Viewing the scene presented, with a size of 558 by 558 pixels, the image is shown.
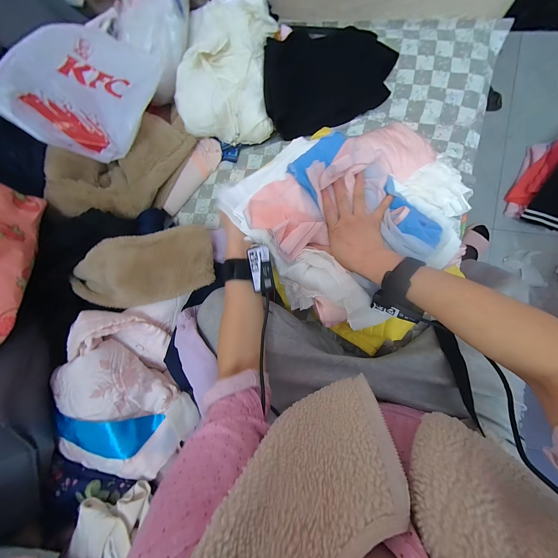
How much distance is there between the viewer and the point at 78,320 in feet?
1.399

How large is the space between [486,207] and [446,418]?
102.6 centimetres

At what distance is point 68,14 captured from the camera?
606mm

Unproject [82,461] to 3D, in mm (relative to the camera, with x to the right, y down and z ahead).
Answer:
(-331, 307, 397)

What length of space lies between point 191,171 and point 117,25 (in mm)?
321

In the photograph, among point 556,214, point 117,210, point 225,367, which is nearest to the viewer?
point 225,367

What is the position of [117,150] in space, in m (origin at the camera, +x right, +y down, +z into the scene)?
(-0.328, -0.262, 0.481)

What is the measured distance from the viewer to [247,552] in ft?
0.538

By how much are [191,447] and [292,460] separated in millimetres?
110

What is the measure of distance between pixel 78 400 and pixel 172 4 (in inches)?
29.59

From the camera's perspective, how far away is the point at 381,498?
0.600 ft

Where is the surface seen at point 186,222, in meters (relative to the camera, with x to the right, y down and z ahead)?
(-0.244, -0.148, 0.621)

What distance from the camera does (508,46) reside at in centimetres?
94.7

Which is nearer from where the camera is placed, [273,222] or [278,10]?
[273,222]

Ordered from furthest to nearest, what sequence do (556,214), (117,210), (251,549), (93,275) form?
1. (556,214)
2. (117,210)
3. (93,275)
4. (251,549)

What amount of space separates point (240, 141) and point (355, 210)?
362 mm

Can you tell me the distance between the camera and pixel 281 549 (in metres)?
0.165

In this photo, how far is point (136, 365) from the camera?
427 millimetres

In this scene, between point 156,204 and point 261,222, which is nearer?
point 261,222

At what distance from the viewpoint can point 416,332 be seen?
0.519 metres

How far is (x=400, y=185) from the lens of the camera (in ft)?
1.276

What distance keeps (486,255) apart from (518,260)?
13.6cm

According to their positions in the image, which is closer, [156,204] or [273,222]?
[273,222]
